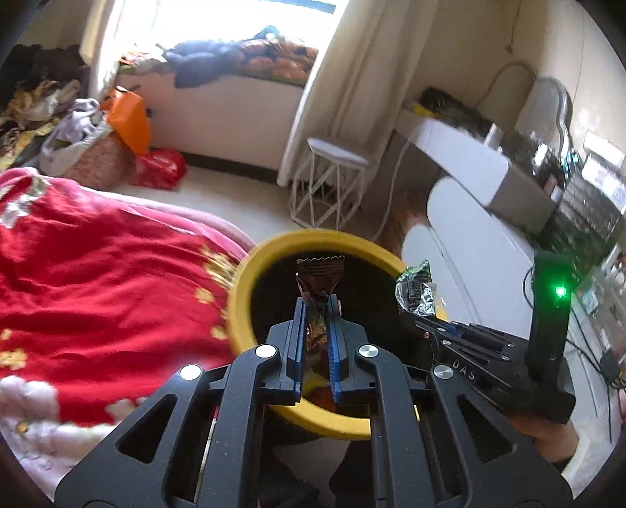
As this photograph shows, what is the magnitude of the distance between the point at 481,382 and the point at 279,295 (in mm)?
266

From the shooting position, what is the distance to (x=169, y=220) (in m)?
0.29

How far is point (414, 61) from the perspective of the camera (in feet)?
2.97

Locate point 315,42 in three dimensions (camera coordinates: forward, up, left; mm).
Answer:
(1022, 1203, -17)

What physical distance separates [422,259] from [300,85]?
109.7cm

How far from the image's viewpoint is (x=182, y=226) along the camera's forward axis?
0.29m

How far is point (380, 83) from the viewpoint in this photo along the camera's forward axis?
3.325 ft

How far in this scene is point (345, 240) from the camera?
13.70 inches

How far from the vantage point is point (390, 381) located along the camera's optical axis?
0.07 m

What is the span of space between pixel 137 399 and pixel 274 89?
1420mm

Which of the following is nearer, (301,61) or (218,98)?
(301,61)

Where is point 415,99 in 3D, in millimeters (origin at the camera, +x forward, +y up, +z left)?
(1093, 855, -584)

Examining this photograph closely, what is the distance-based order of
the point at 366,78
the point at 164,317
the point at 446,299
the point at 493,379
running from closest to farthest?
1. the point at 493,379
2. the point at 164,317
3. the point at 446,299
4. the point at 366,78

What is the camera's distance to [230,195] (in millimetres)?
1300

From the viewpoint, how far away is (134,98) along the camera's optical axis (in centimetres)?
87.6

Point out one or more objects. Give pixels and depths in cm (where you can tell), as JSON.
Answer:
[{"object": "red bedspread", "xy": [98, 274]}, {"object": "brown wrapper", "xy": [321, 274], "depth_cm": 10.6}, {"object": "yellow bin", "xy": [250, 274], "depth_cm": 24.5}]

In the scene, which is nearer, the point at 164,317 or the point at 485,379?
the point at 485,379

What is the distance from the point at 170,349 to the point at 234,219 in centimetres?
104.1
